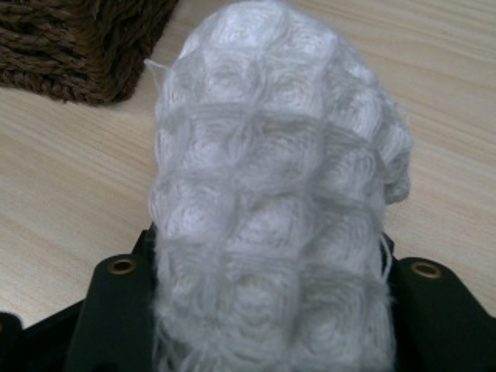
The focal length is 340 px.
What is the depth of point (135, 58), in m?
0.145
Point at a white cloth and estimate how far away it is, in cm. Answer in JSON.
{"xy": [272, 202], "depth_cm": 6.3}
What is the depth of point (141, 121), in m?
0.142
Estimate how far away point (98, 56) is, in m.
0.121
